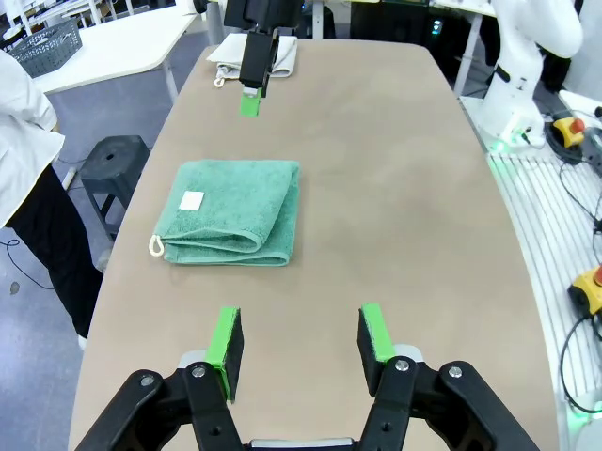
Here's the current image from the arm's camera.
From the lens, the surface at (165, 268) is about 431mm away.
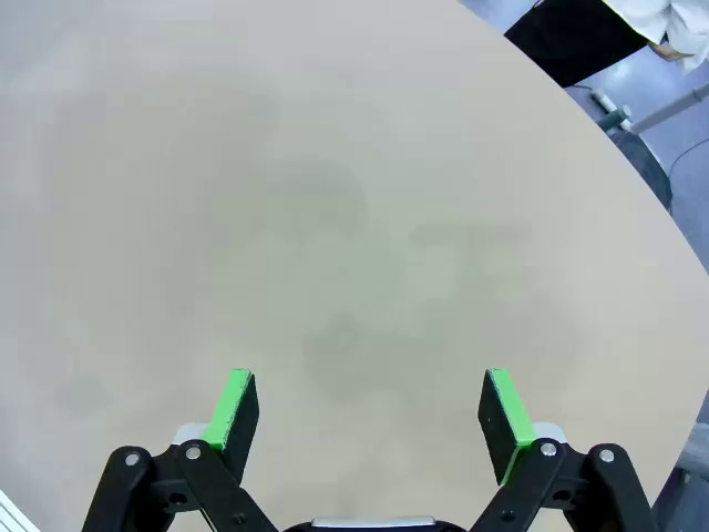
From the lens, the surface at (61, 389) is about 221mm away.
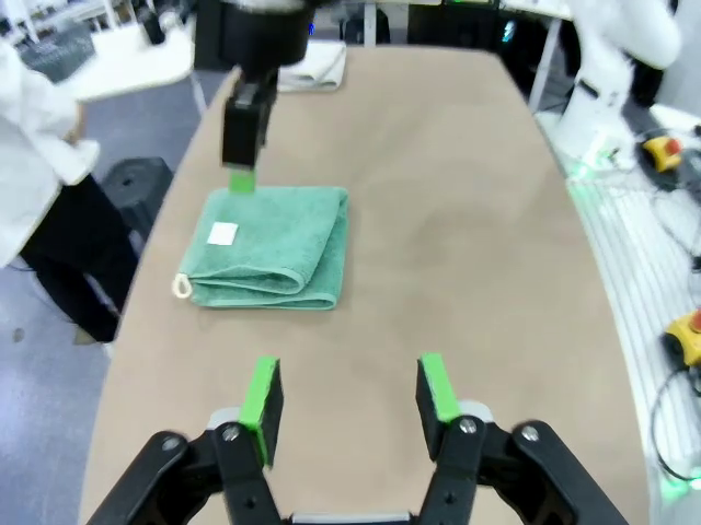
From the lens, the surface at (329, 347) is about 404mm away.
